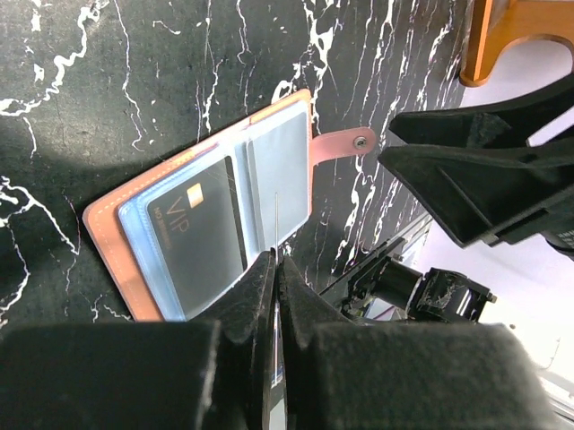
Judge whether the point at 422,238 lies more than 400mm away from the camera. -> Yes.
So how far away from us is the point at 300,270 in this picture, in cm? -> 32.6cm.
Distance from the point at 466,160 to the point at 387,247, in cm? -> 36.1cm.
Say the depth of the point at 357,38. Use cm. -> 26.1cm.
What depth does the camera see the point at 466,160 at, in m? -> 0.215m.
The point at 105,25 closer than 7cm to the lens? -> No.
